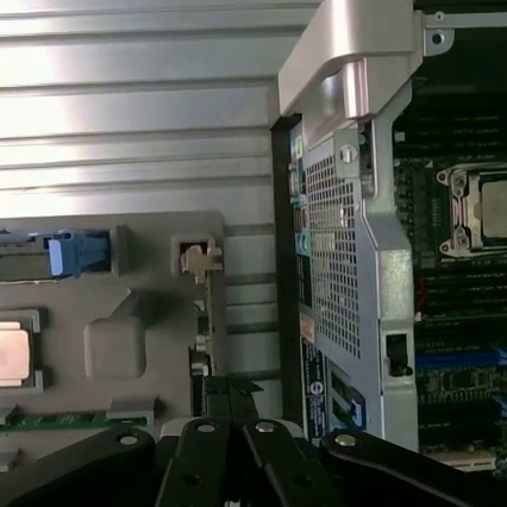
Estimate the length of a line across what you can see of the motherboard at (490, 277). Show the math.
Real size ≈ 29.4 cm
Endpoints: (490, 93), (490, 471)
Size in pixels = 471 − 93 = 378 px
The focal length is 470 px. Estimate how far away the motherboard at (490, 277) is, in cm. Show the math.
Depth = focal length × real size / size in pixels = 470 × 29.4 / 378 = 36.6 cm
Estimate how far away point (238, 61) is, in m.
0.37
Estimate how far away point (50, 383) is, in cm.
37.0
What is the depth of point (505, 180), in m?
0.36
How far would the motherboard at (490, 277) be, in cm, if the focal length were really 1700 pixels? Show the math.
Depth = focal length × real size / size in pixels = 1700 × 29.4 / 378 = 132.2 cm
